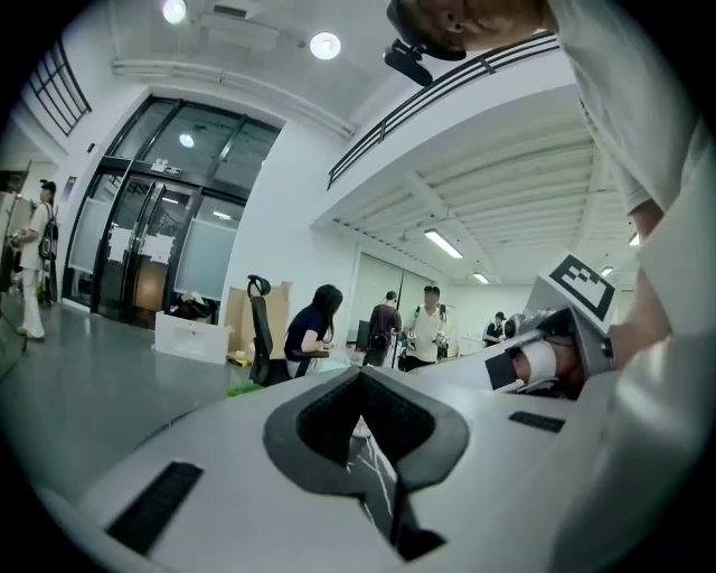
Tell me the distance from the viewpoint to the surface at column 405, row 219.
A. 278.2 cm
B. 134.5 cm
A. 278.2 cm

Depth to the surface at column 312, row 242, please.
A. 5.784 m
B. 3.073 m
B. 3.073 m

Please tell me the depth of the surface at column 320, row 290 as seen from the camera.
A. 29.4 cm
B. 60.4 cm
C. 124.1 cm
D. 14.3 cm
C. 124.1 cm

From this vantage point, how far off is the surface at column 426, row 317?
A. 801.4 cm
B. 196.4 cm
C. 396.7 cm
B. 196.4 cm

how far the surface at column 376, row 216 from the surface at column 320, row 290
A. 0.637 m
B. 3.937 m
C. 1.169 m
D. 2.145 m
D. 2.145 m

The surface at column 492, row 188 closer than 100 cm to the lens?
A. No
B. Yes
A. No

